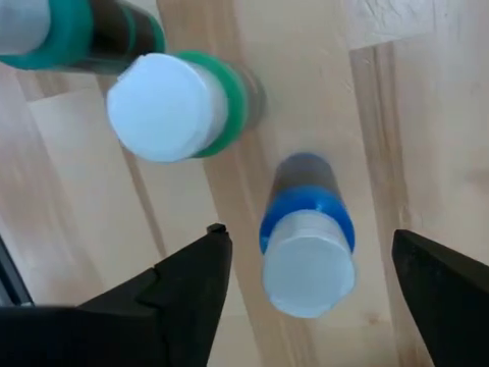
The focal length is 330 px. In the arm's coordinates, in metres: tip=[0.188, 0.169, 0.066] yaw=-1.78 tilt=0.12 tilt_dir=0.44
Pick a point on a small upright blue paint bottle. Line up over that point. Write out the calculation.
Small upright blue paint bottle: at (306, 245)
Spot straight below the gripper: (314, 241)
Offset right in the picture ≈ -0.004 m
Offset up in the picture ≈ 0.007 m
Picture right, in the arm's axes = (cos(yaw), sin(yaw)) = (cos(-1.78), sin(-1.78)) = (-0.208, -0.978)
Picture up, in the arm's axes = (-sin(yaw), cos(yaw)) = (0.978, -0.208)
Move = offset right * picture right + offset up * picture up = -0.004 * (-0.208, -0.978) + 0.007 * (0.978, -0.208) = (0.008, 0.002) m
Goal = tip + move = (0.188, 0.169) + (0.008, 0.002) = (0.196, 0.171) m
Distance to move = sqrt(0.008^2 + 0.002^2) = 0.008 m
Lined up before the move (within 0.02 m)? 0.008 < 0.02, so yes
